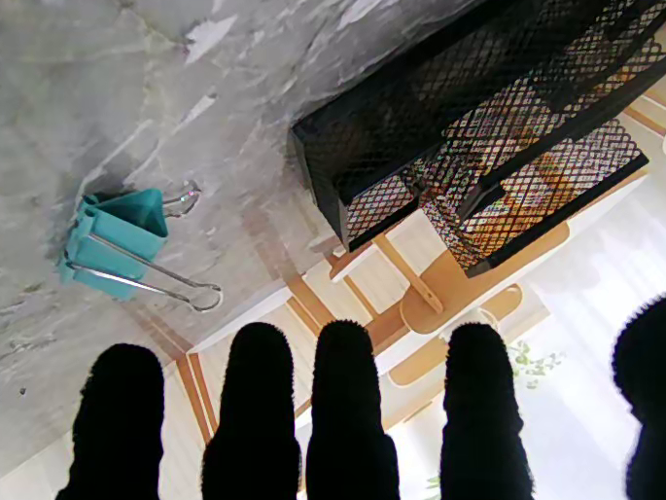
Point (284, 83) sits 19.5 cm from the camera.
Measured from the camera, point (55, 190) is 16.9 cm away.
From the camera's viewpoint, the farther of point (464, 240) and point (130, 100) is point (464, 240).
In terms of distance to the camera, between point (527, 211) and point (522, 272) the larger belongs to point (522, 272).
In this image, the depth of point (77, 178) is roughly 17.1 cm.
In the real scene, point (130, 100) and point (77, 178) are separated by 3.5 cm, point to point.
